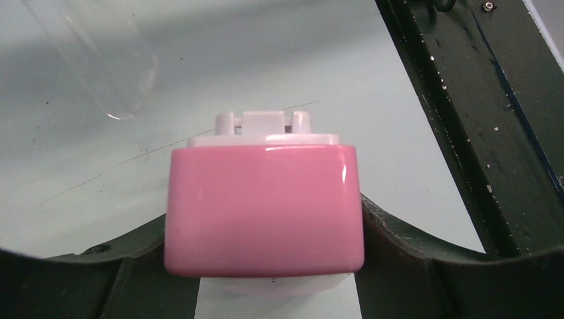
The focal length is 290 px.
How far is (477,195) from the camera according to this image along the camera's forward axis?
0.260 metres

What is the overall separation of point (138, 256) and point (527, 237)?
12.26 inches

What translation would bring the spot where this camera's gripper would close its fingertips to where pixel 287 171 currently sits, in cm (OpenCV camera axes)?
(0.3, -1.6, -6.7)

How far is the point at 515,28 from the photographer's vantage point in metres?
0.288

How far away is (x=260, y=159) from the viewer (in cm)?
8.2

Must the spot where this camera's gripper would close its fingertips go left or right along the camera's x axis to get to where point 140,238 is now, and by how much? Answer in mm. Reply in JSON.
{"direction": "left", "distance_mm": 41}

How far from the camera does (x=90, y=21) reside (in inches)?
11.03

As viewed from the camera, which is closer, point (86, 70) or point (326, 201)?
point (326, 201)

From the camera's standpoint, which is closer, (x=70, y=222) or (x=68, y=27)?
(x=70, y=222)

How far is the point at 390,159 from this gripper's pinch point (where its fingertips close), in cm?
15.2

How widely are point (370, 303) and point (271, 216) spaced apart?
5.7 cm

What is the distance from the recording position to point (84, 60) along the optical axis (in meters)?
0.272

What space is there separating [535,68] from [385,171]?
7.36 inches

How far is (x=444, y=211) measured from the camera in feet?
0.834

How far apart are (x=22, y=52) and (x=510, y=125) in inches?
18.51

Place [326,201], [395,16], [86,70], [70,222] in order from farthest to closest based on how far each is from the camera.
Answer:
[395,16] > [86,70] > [70,222] > [326,201]

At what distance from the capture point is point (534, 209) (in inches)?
9.99

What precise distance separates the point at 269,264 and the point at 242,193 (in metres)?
0.021

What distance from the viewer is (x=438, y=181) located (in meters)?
0.260

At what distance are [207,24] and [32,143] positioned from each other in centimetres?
19.4

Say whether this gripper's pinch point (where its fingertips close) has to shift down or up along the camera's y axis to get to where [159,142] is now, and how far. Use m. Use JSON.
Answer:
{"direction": "up", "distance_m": 0.035}

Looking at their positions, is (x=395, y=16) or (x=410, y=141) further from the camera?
(x=395, y=16)

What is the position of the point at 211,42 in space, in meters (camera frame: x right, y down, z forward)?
(-0.072, -0.116, 0.280)

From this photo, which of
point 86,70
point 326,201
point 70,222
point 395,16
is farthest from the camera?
point 395,16

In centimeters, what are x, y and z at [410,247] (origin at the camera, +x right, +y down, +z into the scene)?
(3.3, 2.3, 7.5)

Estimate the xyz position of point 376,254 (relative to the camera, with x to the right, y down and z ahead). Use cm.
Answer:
(3.1, 3.2, 9.7)

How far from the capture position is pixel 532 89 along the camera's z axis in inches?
10.86
